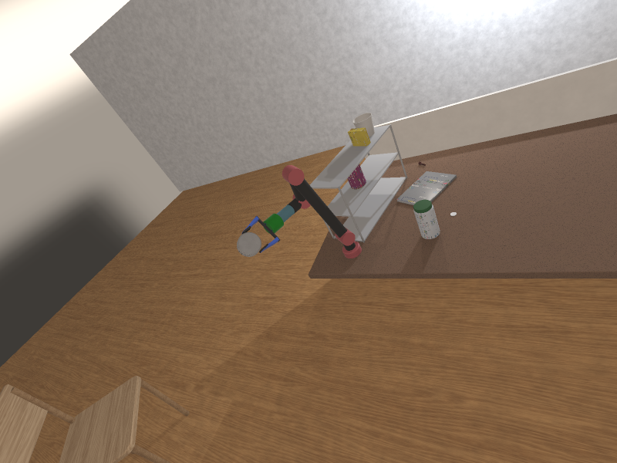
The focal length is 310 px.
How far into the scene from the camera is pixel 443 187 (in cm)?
139.9

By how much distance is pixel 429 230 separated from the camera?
46.52 inches

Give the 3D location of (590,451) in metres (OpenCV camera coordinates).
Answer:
(0.991, 0.771, 1.104)

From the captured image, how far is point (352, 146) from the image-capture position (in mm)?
1455

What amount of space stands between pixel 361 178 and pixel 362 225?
0.216 metres

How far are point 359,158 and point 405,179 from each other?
0.392 metres

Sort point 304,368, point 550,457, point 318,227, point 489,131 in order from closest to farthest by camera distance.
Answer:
point 550,457 → point 489,131 → point 304,368 → point 318,227

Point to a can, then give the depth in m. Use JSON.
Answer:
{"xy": [357, 178], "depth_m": 1.398}

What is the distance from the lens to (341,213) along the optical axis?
134.3 centimetres

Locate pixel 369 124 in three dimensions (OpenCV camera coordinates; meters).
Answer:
(0.275, -0.480, 1.412)

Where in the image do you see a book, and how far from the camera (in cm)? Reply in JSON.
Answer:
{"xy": [426, 187], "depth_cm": 145.1}

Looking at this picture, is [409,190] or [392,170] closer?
[409,190]

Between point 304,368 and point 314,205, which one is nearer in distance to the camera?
point 314,205

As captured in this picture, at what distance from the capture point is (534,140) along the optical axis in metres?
1.389

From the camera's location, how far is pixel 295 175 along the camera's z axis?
3.527 feet

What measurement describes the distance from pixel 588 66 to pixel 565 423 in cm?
146.8

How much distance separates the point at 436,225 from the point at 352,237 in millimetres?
321

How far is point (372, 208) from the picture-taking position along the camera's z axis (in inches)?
60.02

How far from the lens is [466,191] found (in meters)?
1.330

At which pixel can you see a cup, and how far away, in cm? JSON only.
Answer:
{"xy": [365, 123], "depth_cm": 140.2}
